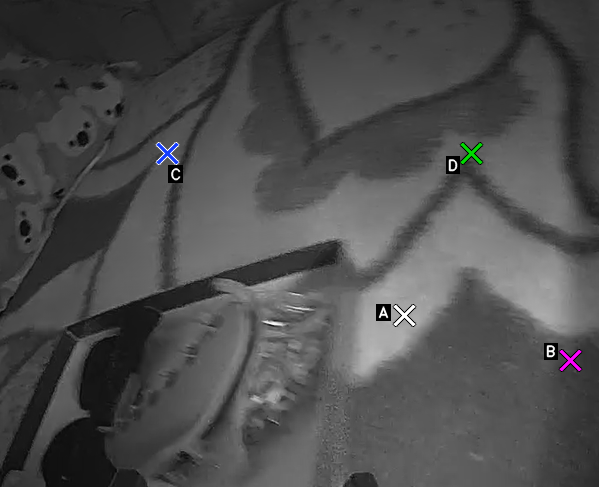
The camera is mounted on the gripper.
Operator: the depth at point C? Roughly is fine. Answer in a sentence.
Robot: It's about 48 cm away.
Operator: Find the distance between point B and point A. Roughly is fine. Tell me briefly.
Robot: ~8 cm
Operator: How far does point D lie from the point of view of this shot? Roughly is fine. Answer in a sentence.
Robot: I'd say 29 cm.
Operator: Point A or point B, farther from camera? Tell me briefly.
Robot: point A
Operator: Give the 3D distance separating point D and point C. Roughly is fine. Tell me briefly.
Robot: Roughly 29 cm.
